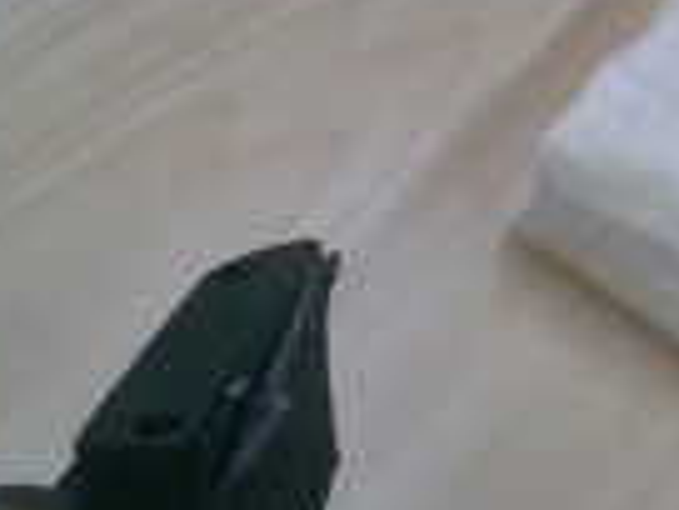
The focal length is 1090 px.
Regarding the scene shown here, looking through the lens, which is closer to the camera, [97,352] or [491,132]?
[97,352]

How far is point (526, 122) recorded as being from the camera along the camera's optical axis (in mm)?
216

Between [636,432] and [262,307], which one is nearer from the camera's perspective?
[262,307]

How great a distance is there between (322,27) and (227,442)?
15.9cm

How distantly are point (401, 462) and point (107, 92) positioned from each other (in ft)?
0.29

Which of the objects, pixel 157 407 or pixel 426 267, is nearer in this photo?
pixel 157 407

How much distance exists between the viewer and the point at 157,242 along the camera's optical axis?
0.20 m

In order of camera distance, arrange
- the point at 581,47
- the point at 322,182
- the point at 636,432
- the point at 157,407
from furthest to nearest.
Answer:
the point at 581,47
the point at 322,182
the point at 636,432
the point at 157,407

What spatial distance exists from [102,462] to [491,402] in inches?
4.80

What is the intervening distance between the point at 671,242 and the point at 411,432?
0.05 metres

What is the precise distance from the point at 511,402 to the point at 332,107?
0.07 meters

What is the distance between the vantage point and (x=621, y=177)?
6.81 inches

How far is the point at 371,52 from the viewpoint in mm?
222

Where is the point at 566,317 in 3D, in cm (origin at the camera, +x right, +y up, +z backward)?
(4.2, -1.1, -19.5)

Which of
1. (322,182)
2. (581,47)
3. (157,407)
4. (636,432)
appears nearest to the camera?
(157,407)

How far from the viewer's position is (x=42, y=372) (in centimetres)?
18.3

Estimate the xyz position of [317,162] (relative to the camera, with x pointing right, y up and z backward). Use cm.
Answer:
(-0.3, 1.7, -20.7)

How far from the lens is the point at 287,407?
85mm

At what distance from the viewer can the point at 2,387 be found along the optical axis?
181 mm

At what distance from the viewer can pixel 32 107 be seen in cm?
20.8

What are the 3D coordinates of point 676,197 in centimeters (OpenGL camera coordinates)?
(5.5, 0.9, -17.1)

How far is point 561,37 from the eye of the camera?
22.9 cm

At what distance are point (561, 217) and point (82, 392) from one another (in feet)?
0.28
